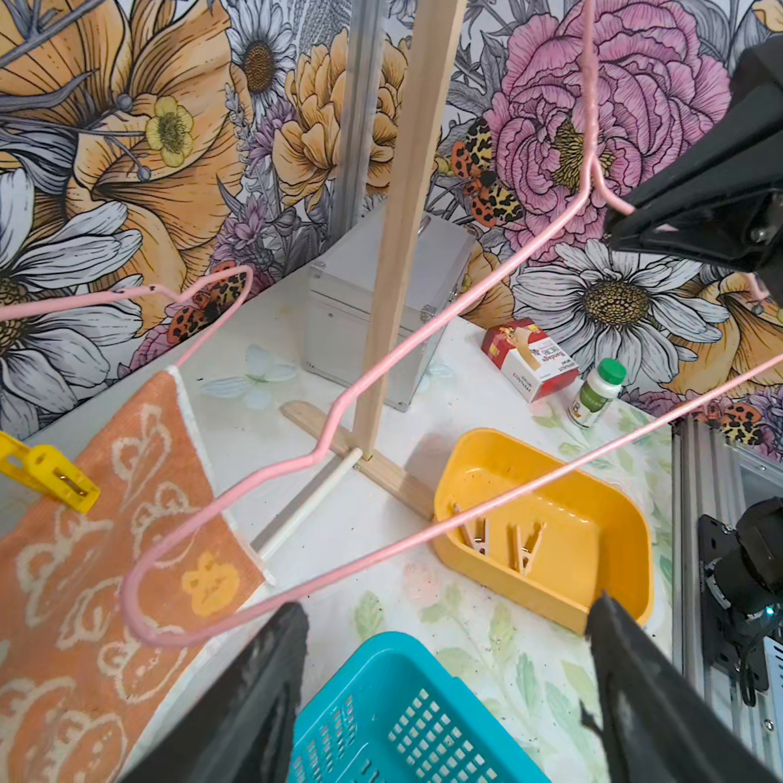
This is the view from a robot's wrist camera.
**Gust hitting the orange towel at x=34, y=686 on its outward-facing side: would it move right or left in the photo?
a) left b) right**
b

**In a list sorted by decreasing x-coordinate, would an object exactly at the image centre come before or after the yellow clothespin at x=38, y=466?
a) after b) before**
b

